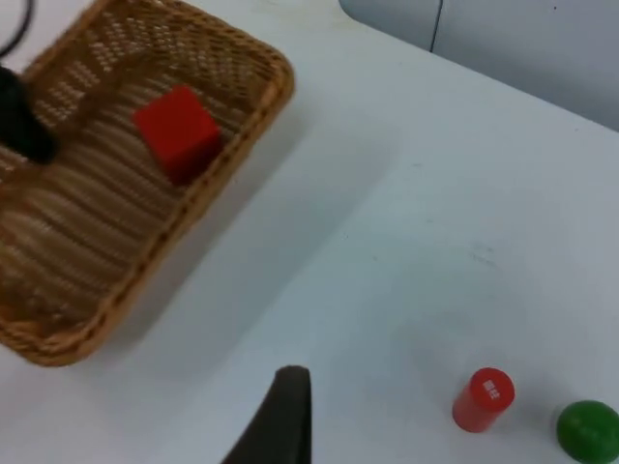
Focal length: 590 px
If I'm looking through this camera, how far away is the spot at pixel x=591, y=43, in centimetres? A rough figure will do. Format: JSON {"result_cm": 56}
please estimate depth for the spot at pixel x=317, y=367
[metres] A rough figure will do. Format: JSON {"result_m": 0.46}
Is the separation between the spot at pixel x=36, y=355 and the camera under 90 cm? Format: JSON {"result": true}
